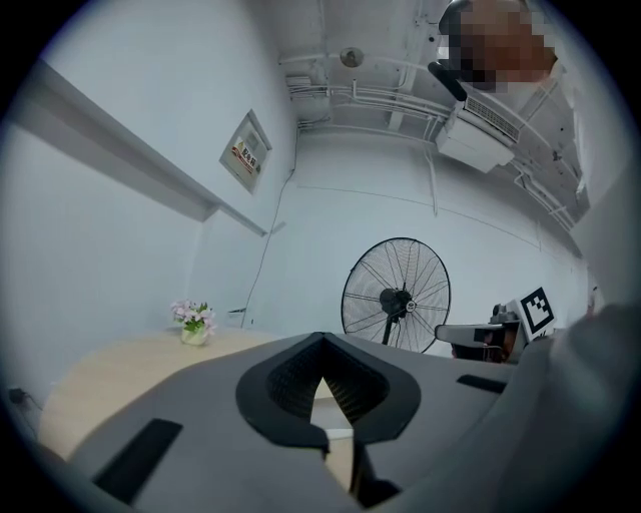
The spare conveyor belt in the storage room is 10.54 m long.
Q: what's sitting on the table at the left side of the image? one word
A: Flowers
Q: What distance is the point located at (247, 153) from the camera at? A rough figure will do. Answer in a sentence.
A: Along the camera's viewing axis, the point located at (247, 153) is 105 centimeters out.
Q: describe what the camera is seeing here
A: A fisheye view from a gripper with black jaws shows a white-walled room with a table on the left, a large black fan, and a person with a pixelated face at the top right.
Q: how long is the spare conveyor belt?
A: The spare conveyor belt is 10.54 m long.
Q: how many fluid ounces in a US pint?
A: 16 fluid ounces
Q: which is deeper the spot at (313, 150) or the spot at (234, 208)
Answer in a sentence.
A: From the camera's viewpoint, the farther of the spot at (313, 150) and the spot at (234, 208) is the spot at (313, 150).
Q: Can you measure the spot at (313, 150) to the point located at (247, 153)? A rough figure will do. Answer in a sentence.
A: distance from the spot at (313, 150) to the point located at (247, 153) is roughly 111 centimeters
